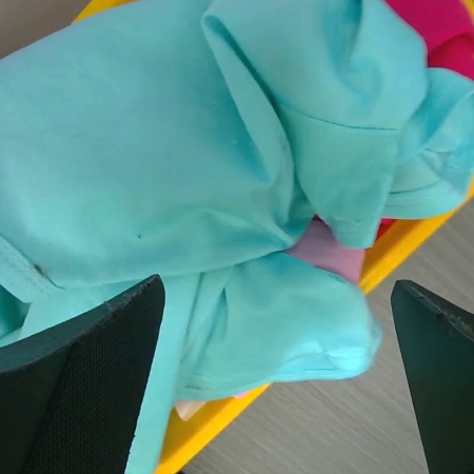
<question>What's the approach distance from the fingertips to the teal cloth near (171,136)? Answer in inches.</question>
<answer>2.7</answer>
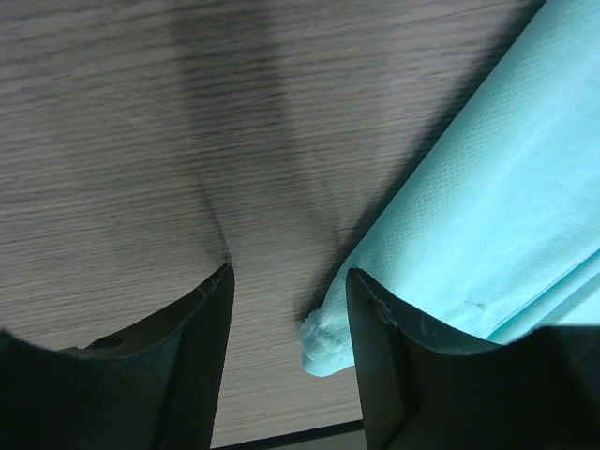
<question>What's the approach distance from the fingertips to the teal cloth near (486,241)? Answer in inches.</question>
<answer>0.5</answer>
